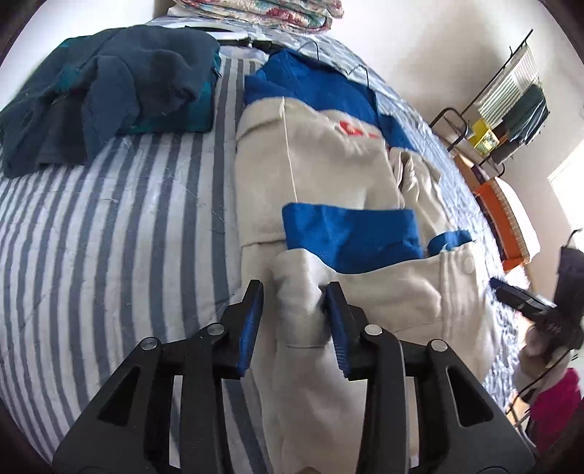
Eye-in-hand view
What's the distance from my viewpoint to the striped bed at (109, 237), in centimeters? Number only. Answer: 12.2
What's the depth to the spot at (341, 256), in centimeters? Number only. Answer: 14.8
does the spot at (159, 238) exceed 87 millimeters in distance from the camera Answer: Yes.
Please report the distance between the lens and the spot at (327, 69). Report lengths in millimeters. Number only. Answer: 387
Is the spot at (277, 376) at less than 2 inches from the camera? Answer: No.
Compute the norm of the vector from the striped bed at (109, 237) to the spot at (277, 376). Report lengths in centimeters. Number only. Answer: 14.4
